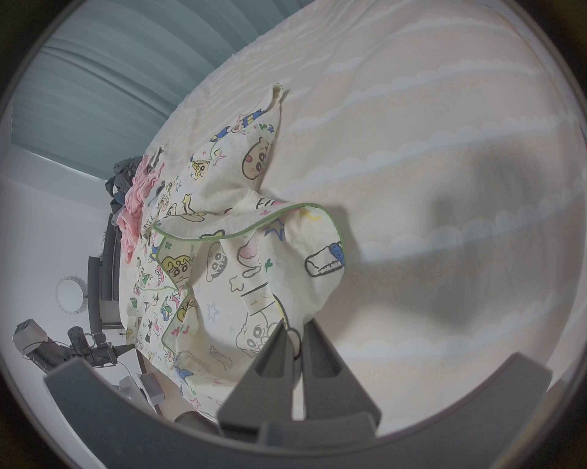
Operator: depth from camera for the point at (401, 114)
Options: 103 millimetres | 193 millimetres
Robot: 103 millimetres
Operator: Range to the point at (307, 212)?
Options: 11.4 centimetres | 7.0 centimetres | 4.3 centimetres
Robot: 11.4 centimetres
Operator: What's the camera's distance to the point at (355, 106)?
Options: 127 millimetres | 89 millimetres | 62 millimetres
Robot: 127 millimetres
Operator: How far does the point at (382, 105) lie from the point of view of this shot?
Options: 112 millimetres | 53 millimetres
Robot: 112 millimetres
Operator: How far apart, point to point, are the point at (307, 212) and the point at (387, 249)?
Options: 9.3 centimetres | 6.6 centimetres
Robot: 6.6 centimetres
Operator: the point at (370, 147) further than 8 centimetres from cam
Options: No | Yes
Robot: Yes
